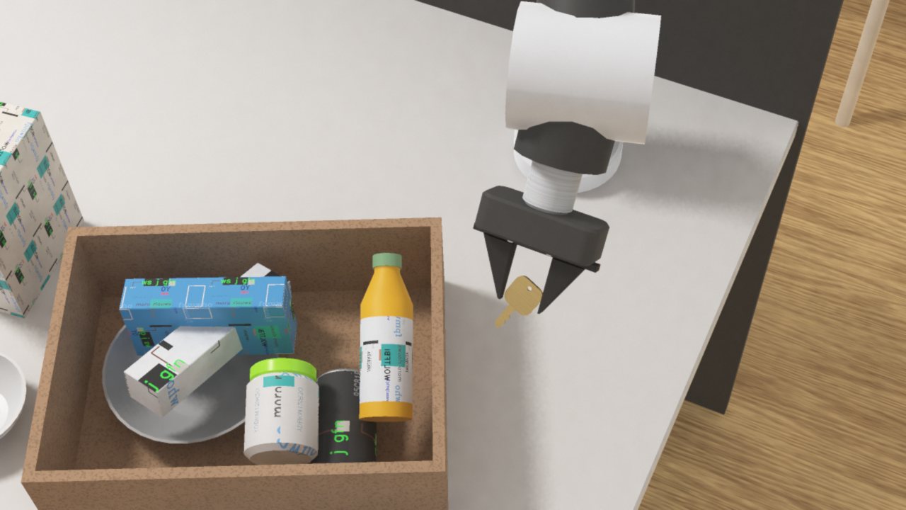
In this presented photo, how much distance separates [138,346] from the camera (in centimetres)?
143.4

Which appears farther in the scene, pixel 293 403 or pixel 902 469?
pixel 902 469

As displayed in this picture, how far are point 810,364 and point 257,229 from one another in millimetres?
1216

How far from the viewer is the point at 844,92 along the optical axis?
2569 mm

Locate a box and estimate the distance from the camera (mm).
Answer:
(211, 307), 1379 mm

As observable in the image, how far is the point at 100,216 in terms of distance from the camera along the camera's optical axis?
5.301ft

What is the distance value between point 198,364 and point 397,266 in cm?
22.4

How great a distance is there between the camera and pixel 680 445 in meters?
2.239

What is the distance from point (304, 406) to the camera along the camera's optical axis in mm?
1338

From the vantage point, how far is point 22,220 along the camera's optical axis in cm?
147.4

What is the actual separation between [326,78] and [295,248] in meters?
0.342

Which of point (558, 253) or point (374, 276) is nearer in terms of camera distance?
point (558, 253)

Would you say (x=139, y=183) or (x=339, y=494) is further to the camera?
(x=139, y=183)

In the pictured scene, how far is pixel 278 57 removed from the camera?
5.777ft

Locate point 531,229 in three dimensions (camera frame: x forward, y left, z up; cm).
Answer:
(107.4, -6.2, 2.0)

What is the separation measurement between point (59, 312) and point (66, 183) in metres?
0.213

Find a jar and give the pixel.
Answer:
(282, 413)

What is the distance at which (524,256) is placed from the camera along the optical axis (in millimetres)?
1568

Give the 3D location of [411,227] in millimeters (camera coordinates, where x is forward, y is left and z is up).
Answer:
(1446, 44, 30)
